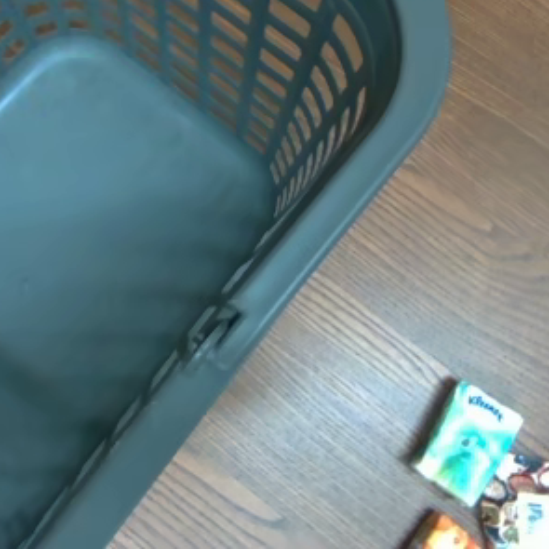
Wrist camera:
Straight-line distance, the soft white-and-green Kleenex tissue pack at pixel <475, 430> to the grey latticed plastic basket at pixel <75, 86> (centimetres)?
40.0 cm
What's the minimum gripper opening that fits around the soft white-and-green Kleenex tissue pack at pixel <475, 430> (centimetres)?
5.2 cm
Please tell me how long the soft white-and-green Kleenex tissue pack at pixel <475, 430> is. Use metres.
0.074 m
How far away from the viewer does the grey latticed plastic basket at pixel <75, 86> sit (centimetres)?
46.7 cm
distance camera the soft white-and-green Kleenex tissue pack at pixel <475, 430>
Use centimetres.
44.7 cm
